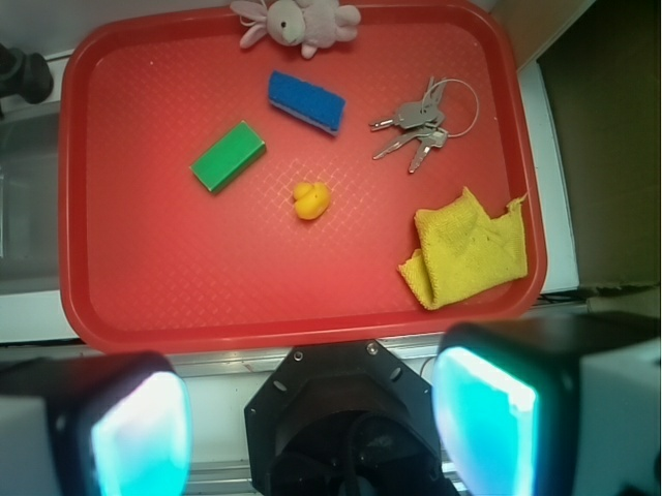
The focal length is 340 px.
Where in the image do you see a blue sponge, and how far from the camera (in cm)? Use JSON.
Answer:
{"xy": [307, 100], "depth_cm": 28.1}

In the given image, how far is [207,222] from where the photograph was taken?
0.29m

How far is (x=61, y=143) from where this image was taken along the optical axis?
281 millimetres

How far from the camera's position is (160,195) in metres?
0.29

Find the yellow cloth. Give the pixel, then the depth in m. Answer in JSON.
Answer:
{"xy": [468, 249], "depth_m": 0.271}

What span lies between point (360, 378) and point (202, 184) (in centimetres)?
20.3

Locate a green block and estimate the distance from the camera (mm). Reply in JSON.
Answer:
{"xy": [229, 155], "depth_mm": 280}

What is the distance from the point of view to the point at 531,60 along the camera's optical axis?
0.28m

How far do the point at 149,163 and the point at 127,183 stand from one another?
2.5 centimetres

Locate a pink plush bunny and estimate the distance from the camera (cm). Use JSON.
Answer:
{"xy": [295, 21], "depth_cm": 27.7}

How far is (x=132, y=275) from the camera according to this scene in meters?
0.28

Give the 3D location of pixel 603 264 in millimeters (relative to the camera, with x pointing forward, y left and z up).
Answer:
(275, -249, -9)

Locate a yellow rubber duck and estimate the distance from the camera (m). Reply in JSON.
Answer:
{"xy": [311, 199], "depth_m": 0.264}

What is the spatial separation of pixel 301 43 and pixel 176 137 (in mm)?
141

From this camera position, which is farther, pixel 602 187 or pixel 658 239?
pixel 602 187

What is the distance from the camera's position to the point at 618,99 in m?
0.24

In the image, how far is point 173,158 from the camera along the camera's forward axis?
29.1 cm

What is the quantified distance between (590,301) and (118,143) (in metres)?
0.45

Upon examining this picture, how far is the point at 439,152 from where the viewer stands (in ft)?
0.98

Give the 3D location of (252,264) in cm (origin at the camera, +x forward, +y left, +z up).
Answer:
(28.7, 5.2, -0.9)
